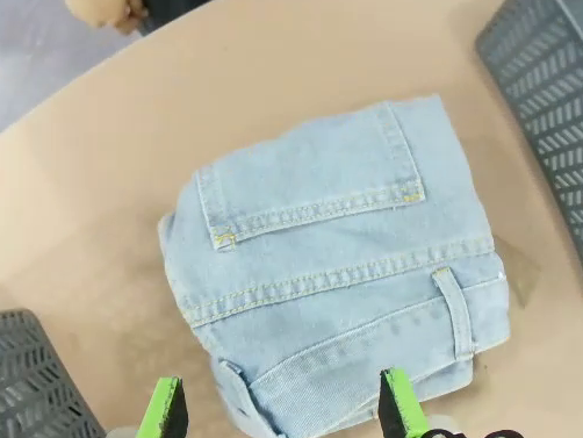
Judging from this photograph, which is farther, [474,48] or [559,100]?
[474,48]

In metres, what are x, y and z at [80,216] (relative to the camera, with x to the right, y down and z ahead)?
(-0.166, -0.003, 0.304)

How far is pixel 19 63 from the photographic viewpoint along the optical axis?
3.839ft

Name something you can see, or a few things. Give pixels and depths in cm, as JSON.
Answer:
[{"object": "denim bottoms", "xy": [333, 260], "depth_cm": 22.7}, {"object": "back pocket", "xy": [312, 184], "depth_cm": 23.4}]

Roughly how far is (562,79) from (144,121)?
318 millimetres

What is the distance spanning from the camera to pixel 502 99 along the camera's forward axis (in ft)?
1.08

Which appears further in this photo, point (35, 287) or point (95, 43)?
point (95, 43)

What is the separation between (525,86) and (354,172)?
0.18 m

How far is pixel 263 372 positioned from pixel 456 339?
0.382 ft

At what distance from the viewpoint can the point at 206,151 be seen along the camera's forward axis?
12.32 inches

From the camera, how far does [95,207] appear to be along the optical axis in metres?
0.31

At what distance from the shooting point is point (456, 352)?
0.761ft

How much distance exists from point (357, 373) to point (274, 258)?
0.250 ft

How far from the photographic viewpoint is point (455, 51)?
331 mm

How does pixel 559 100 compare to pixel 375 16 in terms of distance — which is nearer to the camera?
pixel 559 100

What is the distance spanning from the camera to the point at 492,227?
32.3cm

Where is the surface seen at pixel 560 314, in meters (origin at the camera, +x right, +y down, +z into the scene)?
(0.247, 0.084, 0.324)

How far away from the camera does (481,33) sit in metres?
0.32
